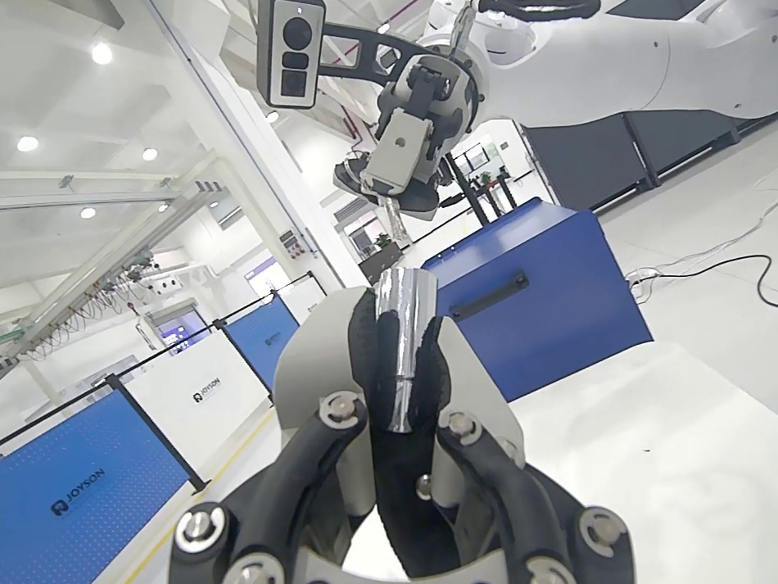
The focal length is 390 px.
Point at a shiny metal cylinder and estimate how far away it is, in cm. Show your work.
Pixel: (405, 292)
Edge pixels: (406, 269), (406, 432)
Span in pixels = 432 - 269 = 163 px
Actual span ≈ 5.0 cm
Distance from the camera = focal length × actual span / span in pixels = 390 × 5.0 / 163 = 12.0 cm
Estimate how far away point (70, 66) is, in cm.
382.3
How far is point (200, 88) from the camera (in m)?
4.820
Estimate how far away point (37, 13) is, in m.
3.101
